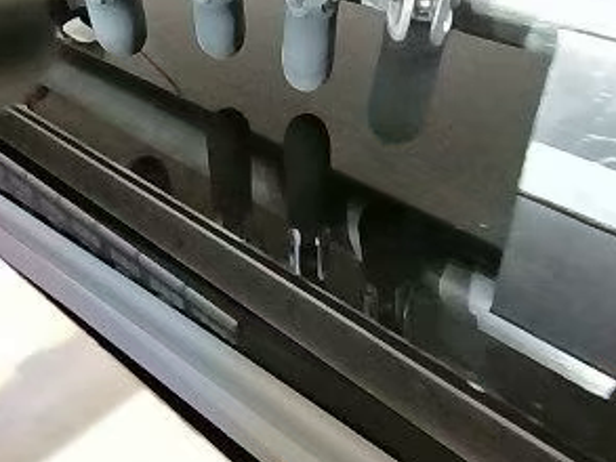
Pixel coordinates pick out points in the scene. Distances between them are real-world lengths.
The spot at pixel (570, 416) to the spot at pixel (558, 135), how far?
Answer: approx. 0.052 m
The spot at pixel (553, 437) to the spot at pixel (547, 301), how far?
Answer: approx. 0.025 m
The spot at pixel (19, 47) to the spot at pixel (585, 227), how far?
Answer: approx. 0.110 m
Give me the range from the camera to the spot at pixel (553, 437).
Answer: approx. 0.113 m
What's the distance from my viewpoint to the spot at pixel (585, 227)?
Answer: approx. 0.134 m
